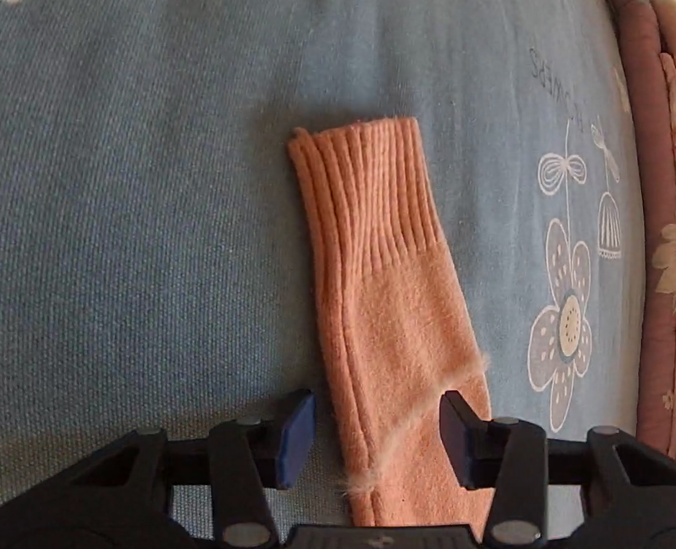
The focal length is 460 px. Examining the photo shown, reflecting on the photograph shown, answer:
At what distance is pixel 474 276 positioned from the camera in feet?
0.734

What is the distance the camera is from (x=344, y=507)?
0.152m

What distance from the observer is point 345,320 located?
0.495 feet

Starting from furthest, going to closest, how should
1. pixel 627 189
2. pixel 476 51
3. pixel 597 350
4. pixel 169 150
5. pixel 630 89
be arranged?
pixel 630 89
pixel 627 189
pixel 597 350
pixel 476 51
pixel 169 150

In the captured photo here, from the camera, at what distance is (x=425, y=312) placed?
0.184 metres

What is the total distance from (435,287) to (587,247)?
0.901 feet

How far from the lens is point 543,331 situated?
296mm

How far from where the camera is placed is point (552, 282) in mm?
309

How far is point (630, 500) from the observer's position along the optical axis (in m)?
0.057

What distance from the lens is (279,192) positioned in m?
0.141

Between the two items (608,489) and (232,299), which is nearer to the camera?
(608,489)

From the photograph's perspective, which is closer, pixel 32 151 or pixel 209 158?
pixel 32 151

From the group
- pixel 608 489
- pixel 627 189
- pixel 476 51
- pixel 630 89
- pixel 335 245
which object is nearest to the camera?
pixel 608 489

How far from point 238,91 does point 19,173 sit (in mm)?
70

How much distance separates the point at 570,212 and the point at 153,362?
1.140 ft

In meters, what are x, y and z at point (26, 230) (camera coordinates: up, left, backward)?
(0.011, 0.073, -0.088)

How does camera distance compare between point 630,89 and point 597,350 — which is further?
point 630,89

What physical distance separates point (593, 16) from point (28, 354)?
0.775 metres

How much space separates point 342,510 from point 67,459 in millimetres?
100

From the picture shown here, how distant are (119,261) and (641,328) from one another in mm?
809

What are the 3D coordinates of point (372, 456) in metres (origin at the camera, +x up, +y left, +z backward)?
(-0.064, -0.011, -0.153)

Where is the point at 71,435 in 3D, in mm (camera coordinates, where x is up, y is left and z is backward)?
(-38, 66, -92)

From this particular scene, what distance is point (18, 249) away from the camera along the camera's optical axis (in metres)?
0.086
